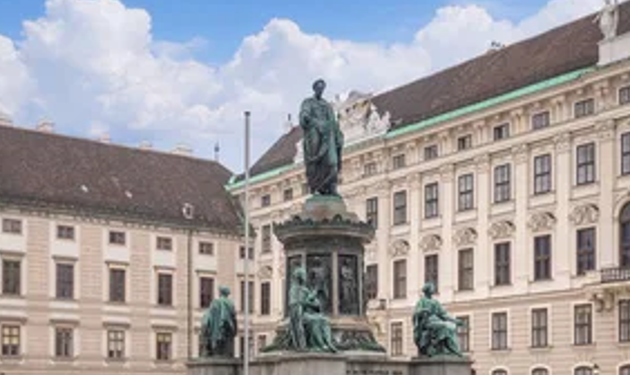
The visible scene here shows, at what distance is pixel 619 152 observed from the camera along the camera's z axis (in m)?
54.6

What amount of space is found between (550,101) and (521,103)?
149 cm

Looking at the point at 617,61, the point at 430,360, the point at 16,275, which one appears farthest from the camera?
the point at 16,275

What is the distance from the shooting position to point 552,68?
59010 millimetres

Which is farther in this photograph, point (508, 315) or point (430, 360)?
point (508, 315)

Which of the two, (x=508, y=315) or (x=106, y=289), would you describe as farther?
(x=106, y=289)

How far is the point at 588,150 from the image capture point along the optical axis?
5628 centimetres

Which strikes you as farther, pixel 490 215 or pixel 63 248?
pixel 63 248

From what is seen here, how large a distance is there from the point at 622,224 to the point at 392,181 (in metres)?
15.6

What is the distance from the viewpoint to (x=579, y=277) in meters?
56.3

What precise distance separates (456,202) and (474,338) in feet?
20.4

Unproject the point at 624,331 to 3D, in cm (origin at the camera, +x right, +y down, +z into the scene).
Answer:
(1182, 550, 5359)

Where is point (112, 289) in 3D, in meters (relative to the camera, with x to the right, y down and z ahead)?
(-10.94, 5.50, 76.26)

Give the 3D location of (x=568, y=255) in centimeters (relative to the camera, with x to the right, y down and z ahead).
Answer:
(1031, 277, 5703)

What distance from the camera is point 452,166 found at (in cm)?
6364

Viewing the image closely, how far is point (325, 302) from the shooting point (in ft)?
119

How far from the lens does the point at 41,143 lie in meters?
78.5

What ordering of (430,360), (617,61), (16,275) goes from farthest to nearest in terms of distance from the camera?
(16,275) → (617,61) → (430,360)

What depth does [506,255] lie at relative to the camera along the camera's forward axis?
60.8 metres

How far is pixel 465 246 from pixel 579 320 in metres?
8.26

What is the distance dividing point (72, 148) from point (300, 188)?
14.4 metres

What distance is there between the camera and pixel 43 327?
240 feet

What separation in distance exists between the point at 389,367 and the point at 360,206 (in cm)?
3416
